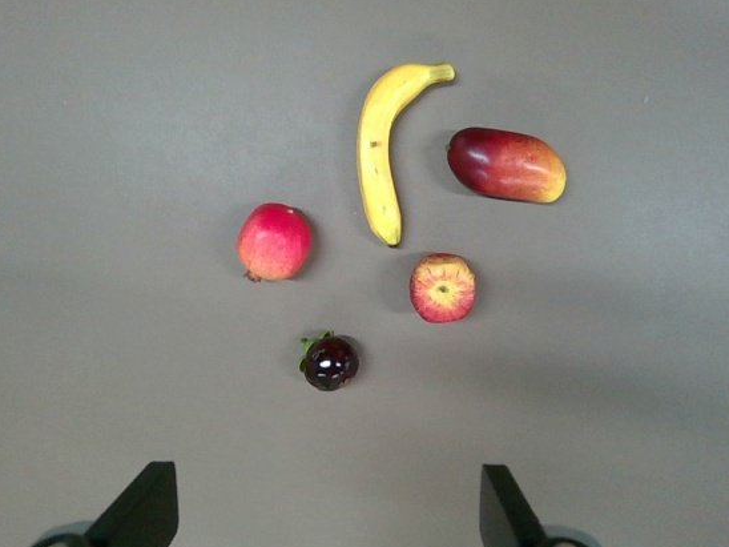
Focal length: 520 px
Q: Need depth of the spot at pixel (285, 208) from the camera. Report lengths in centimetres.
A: 54
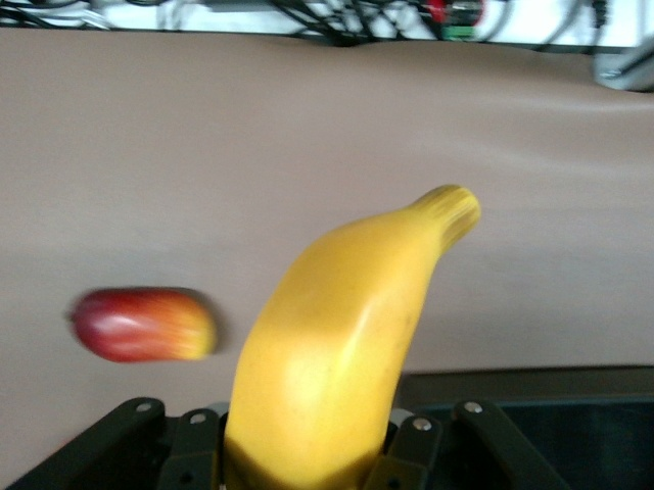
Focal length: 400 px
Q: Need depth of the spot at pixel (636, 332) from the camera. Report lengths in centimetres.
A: 38
